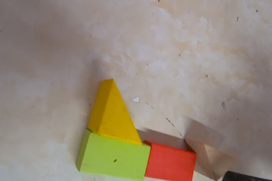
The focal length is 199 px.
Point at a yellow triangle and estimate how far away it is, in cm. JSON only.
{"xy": [113, 113], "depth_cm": 15.1}
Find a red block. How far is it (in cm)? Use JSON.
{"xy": [171, 163], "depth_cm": 19.2}
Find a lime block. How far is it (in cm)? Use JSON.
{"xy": [113, 160], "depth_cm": 16.5}
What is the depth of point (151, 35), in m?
0.204
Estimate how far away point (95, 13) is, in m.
0.177
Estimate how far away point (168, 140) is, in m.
0.210
